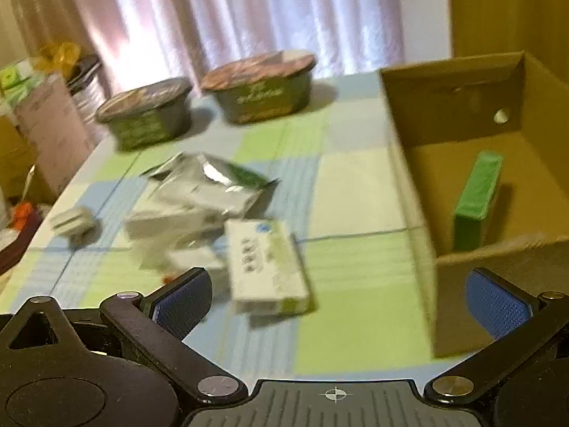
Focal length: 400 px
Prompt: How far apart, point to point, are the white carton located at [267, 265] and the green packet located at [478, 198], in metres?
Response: Approximately 0.223m.

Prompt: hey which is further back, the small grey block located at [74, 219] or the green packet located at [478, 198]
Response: The small grey block.

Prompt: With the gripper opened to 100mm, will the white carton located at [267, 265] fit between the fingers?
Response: Yes.

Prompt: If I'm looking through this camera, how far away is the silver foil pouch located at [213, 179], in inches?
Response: Approximately 19.9in.

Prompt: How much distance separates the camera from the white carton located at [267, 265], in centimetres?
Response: Approximately 39.2cm.

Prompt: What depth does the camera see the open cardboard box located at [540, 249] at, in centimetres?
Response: Approximately 23.6cm.

